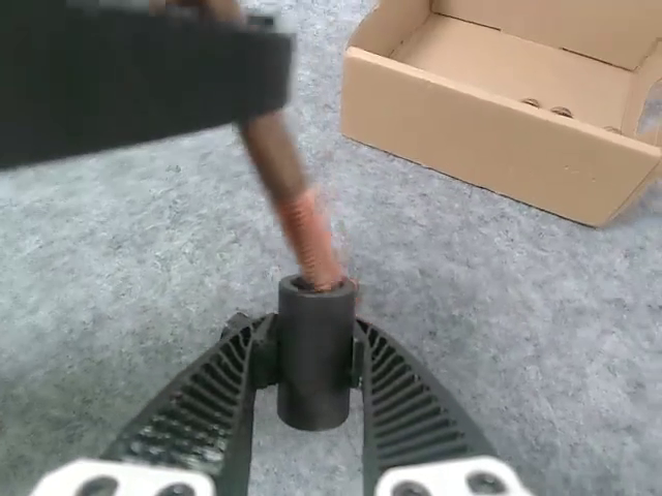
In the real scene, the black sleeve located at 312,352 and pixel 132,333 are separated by 7 in, point to point.
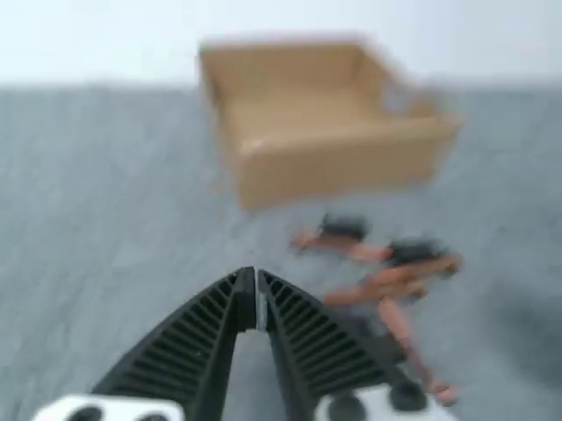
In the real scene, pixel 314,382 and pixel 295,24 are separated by 16 in, point to point.
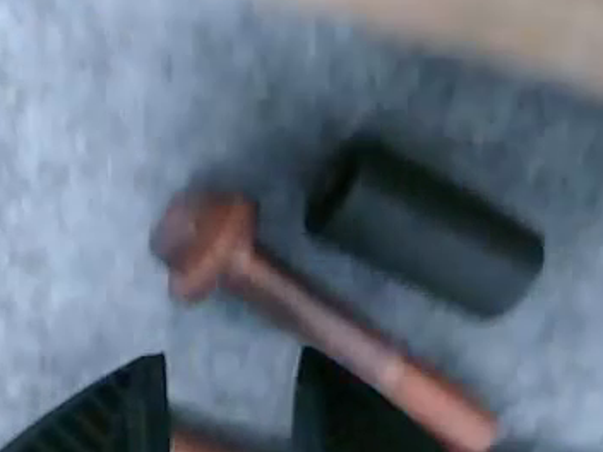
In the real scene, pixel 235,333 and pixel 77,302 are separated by 1 in, point to point.
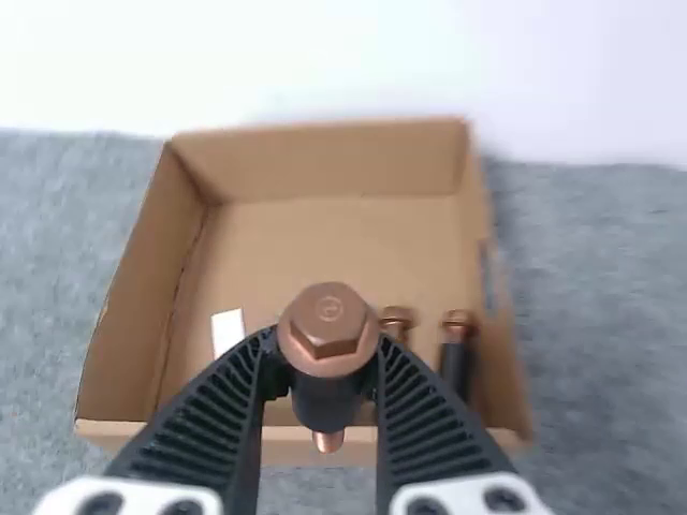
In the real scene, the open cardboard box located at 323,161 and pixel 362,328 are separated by 9 in, point to point.
